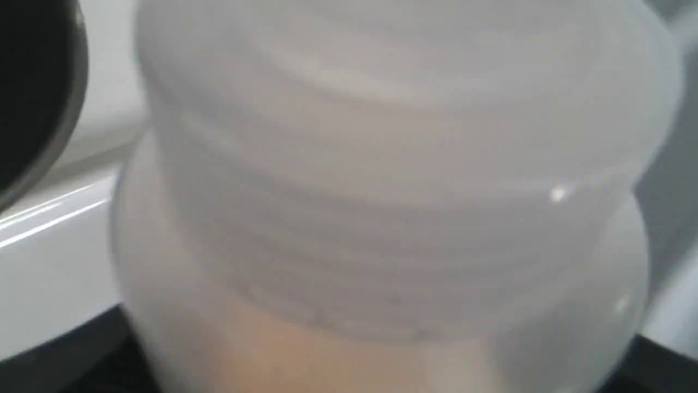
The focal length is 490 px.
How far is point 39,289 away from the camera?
218 millimetres

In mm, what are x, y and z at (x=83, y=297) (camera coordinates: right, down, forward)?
(-126, 53, 231)

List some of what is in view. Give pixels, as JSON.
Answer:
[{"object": "squeeze bottle", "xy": [382, 190]}]

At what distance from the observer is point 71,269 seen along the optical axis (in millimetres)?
228

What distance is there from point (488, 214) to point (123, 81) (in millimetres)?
210

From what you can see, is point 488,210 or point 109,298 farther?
point 488,210

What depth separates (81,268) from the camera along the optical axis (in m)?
0.231

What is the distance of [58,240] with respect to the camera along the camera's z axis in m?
0.225

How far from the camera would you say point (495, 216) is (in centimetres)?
28.5

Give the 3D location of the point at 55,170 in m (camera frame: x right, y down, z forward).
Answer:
(-0.133, -0.007, 0.222)

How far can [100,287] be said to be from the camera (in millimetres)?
237

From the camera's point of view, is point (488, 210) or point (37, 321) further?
point (488, 210)

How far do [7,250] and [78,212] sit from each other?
1.28 inches

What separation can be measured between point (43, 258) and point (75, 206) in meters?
0.027

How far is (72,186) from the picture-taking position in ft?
0.745

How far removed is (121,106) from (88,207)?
0.053 meters

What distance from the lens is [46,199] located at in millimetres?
220
